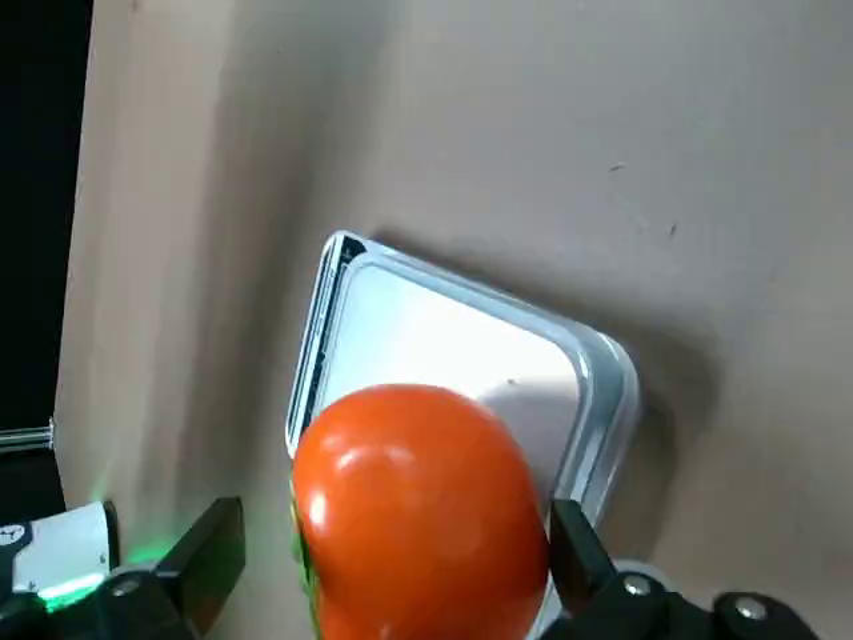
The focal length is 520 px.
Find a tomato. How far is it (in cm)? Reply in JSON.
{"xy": [416, 492], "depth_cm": 12.4}
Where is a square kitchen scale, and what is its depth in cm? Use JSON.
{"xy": [392, 319], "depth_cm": 22.6}
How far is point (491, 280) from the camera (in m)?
0.24
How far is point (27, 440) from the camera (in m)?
1.23
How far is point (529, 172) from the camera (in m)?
0.22
